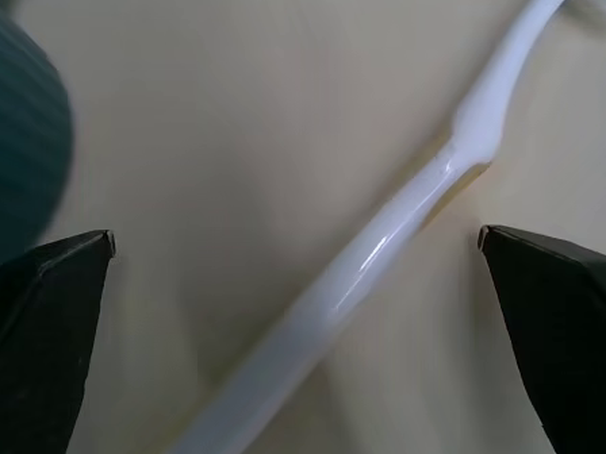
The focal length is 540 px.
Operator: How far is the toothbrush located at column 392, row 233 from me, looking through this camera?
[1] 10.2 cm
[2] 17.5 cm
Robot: 1
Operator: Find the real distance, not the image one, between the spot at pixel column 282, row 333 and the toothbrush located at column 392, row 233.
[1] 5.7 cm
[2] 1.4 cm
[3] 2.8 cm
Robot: 3
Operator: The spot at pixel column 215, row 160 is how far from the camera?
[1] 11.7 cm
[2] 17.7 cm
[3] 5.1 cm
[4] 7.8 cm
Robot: 1
